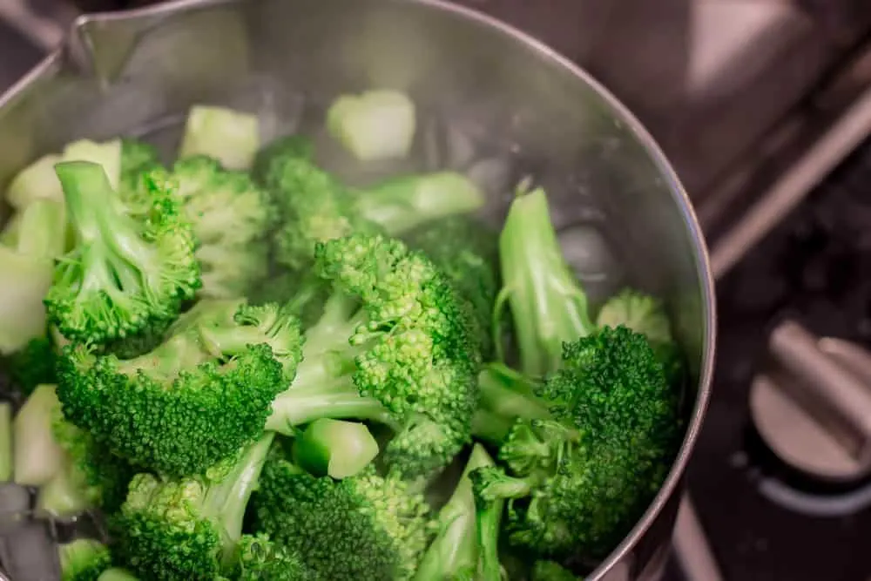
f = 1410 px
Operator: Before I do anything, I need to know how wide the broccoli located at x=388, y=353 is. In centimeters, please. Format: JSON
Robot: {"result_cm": 6.0}
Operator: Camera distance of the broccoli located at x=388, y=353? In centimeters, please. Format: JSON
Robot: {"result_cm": 33.0}
